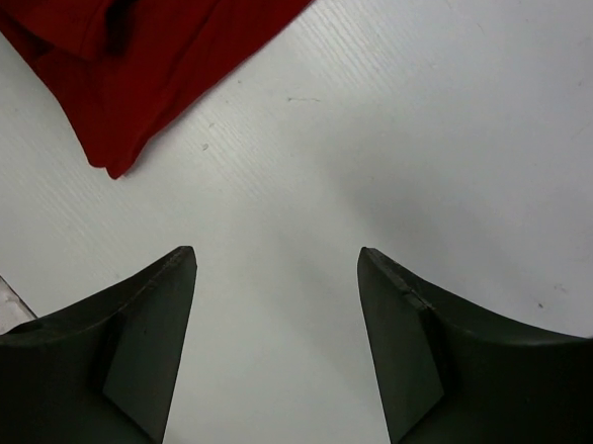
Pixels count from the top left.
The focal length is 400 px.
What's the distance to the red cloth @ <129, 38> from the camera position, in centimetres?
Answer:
26.1 centimeters.
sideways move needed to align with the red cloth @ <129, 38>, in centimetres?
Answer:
Left 9.7 centimeters.
